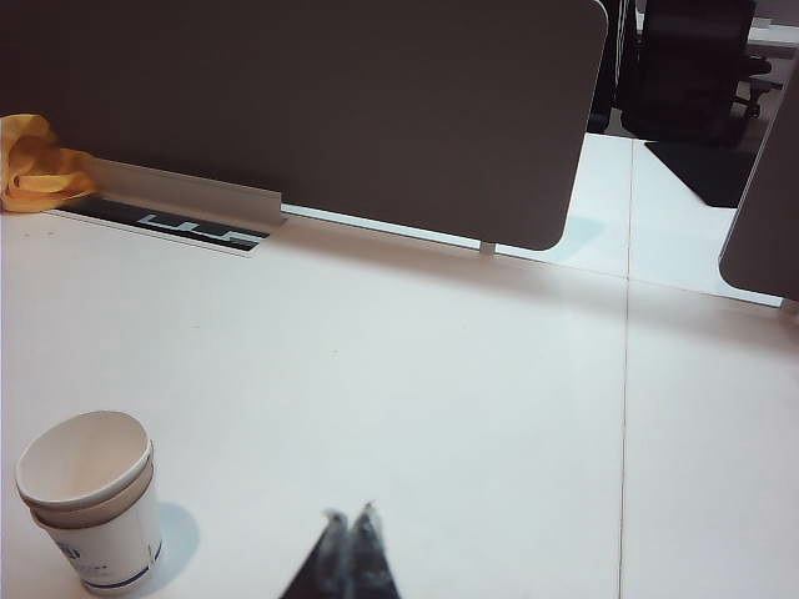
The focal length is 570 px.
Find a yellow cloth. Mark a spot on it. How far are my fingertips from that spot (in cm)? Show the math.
Where the fingertips would meet: pixel (353, 518), depth ≈ 9.6 cm
Yellow cloth: pixel (43, 175), depth ≈ 92.6 cm
Forward = object depth - fingertip depth = 92.6 - 9.6 = 83.0 cm
Right of the fingertips ≈ -58.1 cm
Down from the fingertips ≈ -23.6 cm
Straight-line distance = sqrt(forward^2 + right^2 + down^2) = sqrt(83.0^2 + (-58.1)^2 + (-23.6)^2) = 104.0 cm
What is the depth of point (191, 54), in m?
0.819
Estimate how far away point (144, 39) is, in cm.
83.1
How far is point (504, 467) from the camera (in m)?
0.499
